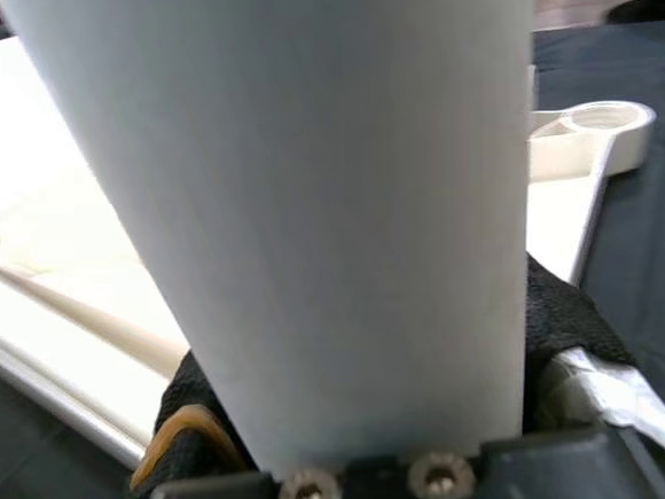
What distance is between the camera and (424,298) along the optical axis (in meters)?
0.057

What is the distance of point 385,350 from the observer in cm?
6.0

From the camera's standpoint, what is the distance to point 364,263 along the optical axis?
0.053 meters

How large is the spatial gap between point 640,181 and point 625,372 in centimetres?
23.6

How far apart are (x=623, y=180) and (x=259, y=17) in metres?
0.275

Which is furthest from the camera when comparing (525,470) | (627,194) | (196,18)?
(627,194)

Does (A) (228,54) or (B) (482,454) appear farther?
(B) (482,454)

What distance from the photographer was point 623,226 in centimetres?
22.5

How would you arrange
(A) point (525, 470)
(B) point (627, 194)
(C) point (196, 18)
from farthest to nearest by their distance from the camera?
(B) point (627, 194) → (A) point (525, 470) → (C) point (196, 18)

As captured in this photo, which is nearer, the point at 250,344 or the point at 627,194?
the point at 250,344

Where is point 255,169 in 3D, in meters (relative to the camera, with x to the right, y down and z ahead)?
(-0.008, -0.008, 0.046)

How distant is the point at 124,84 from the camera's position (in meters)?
0.043

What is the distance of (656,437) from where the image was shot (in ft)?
0.206

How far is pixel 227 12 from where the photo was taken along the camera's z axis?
38 mm

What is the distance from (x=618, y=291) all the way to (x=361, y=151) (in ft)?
0.623

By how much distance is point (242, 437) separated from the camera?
67mm

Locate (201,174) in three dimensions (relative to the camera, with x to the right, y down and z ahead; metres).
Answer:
(-0.013, -0.008, 0.047)

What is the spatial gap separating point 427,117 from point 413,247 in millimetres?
15

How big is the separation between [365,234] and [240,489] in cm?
3.9

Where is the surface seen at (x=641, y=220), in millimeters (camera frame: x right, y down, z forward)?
(154, -14, 228)

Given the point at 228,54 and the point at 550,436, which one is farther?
the point at 550,436

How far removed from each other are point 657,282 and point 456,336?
0.181 m

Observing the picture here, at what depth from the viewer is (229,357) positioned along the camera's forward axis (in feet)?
0.208
